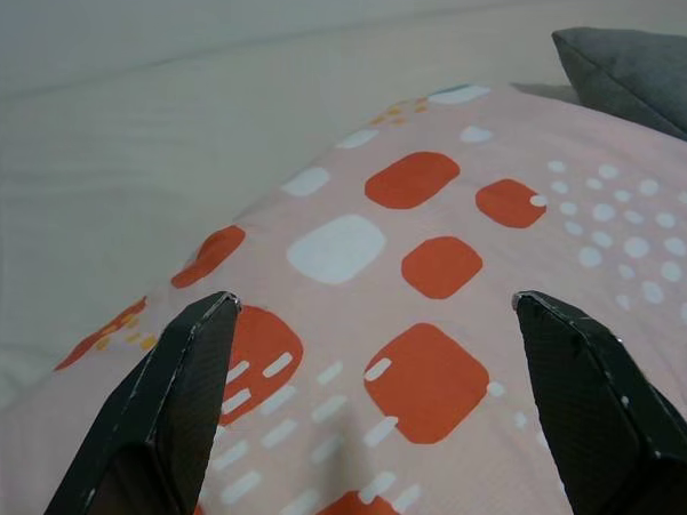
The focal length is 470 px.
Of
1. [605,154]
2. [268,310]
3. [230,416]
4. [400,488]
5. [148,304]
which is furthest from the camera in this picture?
[605,154]

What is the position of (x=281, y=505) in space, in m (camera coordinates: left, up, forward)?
(0.027, -0.108, 0.199)

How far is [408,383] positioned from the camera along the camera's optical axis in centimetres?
22.6

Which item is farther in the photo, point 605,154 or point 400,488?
point 605,154

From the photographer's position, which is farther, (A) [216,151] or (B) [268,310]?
(A) [216,151]

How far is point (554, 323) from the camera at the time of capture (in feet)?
0.301

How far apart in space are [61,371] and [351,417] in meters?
0.181

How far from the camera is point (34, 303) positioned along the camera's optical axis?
468 millimetres

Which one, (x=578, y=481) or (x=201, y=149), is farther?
(x=201, y=149)

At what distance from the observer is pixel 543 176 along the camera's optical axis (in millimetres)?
321

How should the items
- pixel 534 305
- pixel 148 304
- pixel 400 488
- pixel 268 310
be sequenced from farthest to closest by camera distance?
pixel 148 304, pixel 268 310, pixel 400 488, pixel 534 305

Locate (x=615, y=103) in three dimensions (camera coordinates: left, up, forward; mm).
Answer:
(-306, 174, 516)

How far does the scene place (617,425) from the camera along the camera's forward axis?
0.070 meters

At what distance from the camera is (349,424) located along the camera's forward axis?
216 millimetres

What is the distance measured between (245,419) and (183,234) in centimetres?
32.7

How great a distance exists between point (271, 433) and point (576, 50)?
549 mm

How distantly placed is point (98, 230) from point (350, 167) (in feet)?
1.102

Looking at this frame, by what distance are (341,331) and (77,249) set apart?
0.394 meters

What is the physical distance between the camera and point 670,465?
63mm

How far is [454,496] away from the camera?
0.200 meters

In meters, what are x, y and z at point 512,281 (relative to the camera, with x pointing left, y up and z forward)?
(-0.097, -0.014, 0.263)

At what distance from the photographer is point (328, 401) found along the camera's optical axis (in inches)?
8.77

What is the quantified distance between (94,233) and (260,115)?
0.266 meters
